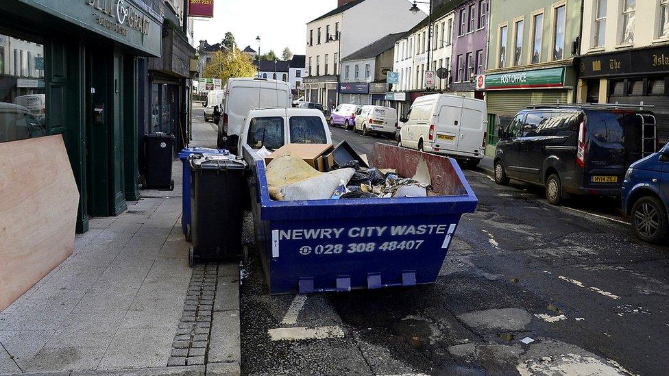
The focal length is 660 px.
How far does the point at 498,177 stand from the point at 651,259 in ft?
29.7

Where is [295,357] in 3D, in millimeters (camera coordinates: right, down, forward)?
(-319, 1372, 5355)

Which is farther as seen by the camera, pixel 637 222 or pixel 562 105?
pixel 562 105

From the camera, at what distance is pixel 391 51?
2463 inches

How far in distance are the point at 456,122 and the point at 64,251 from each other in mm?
16751

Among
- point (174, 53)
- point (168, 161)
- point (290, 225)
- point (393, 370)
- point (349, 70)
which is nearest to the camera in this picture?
point (393, 370)

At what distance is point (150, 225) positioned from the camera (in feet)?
32.6

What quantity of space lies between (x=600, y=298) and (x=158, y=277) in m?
4.76

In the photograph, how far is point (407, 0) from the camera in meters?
72.1

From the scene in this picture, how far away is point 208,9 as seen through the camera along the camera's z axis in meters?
23.9

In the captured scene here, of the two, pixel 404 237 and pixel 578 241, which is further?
pixel 578 241

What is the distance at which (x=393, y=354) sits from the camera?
17.8 feet

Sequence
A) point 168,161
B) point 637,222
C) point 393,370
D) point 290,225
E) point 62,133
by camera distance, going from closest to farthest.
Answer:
point 393,370 < point 290,225 < point 62,133 < point 637,222 < point 168,161

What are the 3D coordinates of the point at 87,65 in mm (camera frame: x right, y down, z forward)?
(-3773, -1873, 10094)

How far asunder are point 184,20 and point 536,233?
14972 millimetres

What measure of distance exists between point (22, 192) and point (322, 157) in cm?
334

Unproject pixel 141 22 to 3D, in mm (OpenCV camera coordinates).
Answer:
(-3172, -2716, 10867)

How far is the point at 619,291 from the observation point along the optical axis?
24.2 ft

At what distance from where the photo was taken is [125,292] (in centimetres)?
657

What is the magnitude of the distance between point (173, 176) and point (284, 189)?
10.7 m

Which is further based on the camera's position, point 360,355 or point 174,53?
point 174,53

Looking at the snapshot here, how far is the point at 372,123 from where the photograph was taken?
40.6m

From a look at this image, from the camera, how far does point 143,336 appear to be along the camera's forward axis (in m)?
5.43
